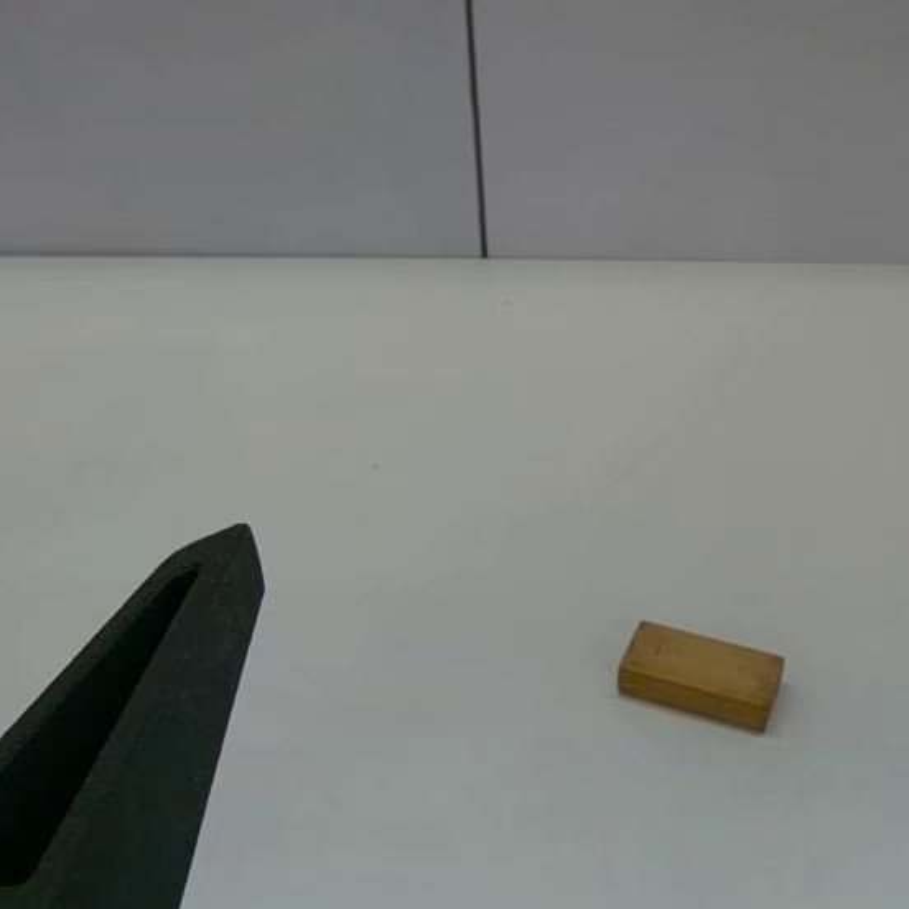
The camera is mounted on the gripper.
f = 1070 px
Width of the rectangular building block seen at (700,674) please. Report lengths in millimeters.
Approximately 28 mm.
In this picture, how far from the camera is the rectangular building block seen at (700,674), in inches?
Depth: 14.6 in.
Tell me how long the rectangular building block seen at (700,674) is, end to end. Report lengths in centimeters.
Somewhere around 5.6 cm.
